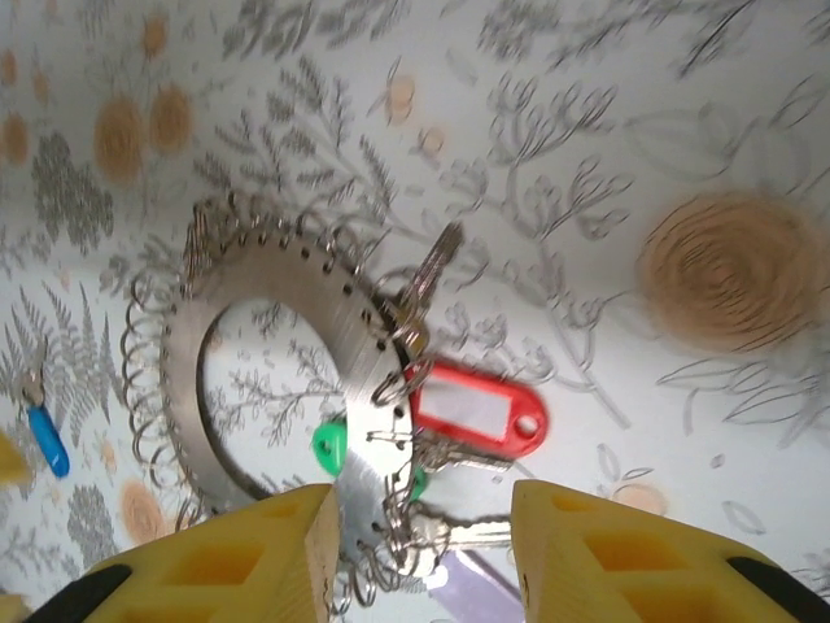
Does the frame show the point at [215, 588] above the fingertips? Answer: no
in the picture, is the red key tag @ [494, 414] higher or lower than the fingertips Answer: higher
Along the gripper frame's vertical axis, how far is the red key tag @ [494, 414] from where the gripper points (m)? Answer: 0.022 m down
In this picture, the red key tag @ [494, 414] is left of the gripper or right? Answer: right
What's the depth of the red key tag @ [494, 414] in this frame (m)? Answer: 0.155 m
